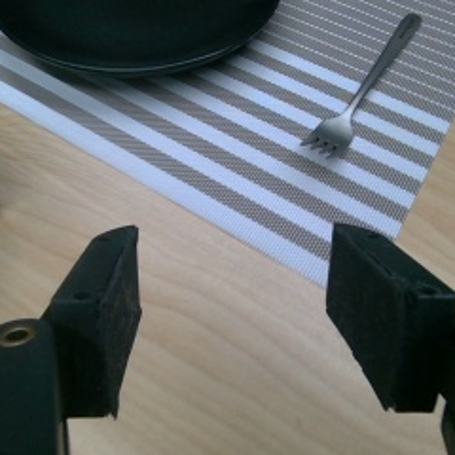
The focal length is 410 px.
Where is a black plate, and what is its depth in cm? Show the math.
Position in the image: (99, 36)
Edge pixels: (10, 37), (249, 37)
Span in pixels = 249 - 10 = 239 px
True span ≈ 15.2 cm
Depth = focal length * true span / span in pixels = 410 * 15.2 / 239 = 26.1 cm
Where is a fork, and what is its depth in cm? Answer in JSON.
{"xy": [330, 137], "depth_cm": 24.6}
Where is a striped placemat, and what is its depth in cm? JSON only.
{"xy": [200, 129], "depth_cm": 25.9}
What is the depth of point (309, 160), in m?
0.250
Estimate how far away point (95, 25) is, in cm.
29.0
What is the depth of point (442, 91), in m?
0.279
